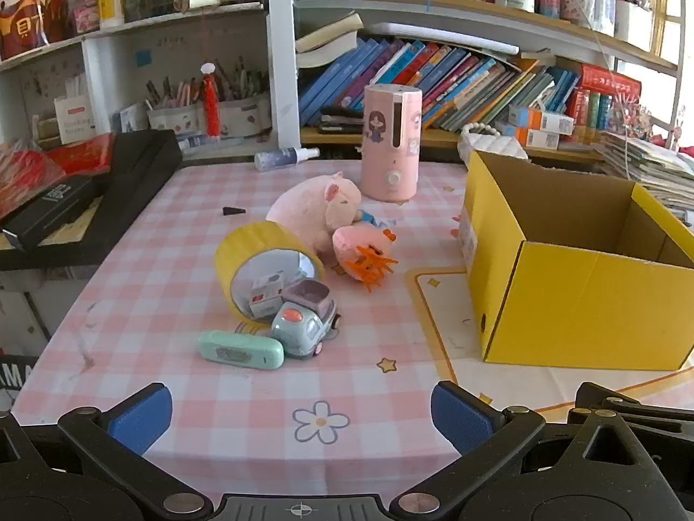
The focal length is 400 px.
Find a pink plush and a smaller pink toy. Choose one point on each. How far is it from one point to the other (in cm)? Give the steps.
Pink plush: at (320, 205), depth ≈ 39.2 cm
Smaller pink toy: at (362, 246), depth ≈ 37.6 cm
Difference across the image ≈ 5.7 cm
Depth difference = 39.2 - 37.6 = 1.6 cm
Total distance = √(difference across the image² + depth difference²) = √(5.7² + 1.6²) = 5.9 cm
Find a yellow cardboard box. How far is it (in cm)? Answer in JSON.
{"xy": [583, 273], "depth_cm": 24.2}
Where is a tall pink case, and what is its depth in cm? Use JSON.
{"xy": [392, 108], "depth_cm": 48.1}
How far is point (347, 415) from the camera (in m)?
0.280
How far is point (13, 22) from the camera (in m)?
0.541
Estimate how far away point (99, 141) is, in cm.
69.2
